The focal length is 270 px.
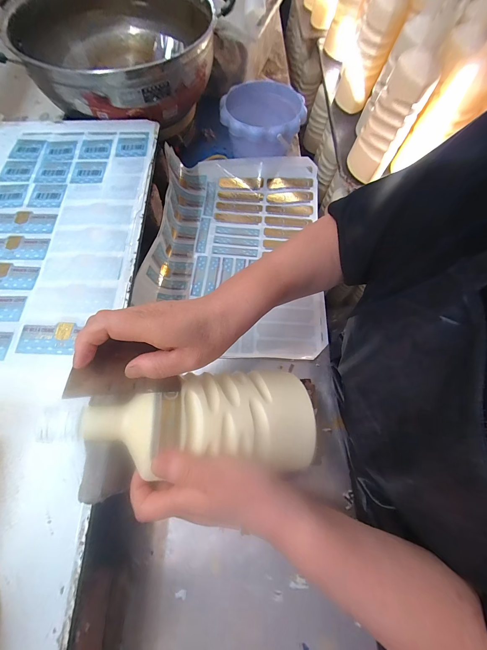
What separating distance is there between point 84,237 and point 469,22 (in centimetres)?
62.4

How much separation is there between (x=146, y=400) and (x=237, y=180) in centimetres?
47.8

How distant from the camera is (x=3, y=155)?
1.334 feet

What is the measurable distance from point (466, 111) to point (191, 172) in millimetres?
483

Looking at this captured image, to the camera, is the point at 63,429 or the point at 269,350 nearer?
the point at 63,429

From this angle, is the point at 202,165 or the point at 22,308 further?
the point at 202,165

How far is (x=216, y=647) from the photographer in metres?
0.300

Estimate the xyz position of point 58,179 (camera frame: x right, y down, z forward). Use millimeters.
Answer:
(-267, -210, 384)

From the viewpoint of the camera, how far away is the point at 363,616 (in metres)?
0.212

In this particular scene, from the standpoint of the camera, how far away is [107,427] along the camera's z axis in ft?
0.779

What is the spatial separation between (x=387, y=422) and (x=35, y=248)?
1.504 ft

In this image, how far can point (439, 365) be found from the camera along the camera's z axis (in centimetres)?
21.8

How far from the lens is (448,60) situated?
414 mm

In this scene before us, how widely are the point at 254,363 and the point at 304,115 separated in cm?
45.9

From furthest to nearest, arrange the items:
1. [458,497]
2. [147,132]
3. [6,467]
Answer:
[147,132] > [6,467] > [458,497]

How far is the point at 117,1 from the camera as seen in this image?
549 millimetres

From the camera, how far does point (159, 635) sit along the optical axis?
0.304 meters

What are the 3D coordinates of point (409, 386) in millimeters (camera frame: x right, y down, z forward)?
(150, 55, 241)

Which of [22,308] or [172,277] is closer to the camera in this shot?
[22,308]

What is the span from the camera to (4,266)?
0.333m

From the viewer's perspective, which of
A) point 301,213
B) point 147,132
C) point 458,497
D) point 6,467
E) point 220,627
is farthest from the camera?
point 301,213

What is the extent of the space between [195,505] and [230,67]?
82.4cm

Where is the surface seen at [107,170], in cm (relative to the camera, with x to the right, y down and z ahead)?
(-19.8, -22.5, 38.8)
